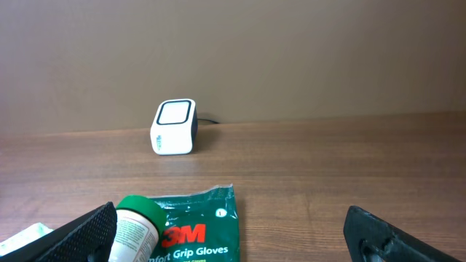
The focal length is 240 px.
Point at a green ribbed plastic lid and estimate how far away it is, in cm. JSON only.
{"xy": [136, 203], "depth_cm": 28.0}
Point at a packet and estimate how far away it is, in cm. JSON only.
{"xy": [199, 239], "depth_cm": 28.9}
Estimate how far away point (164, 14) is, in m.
0.532
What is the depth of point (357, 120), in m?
0.582
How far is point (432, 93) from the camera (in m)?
0.564
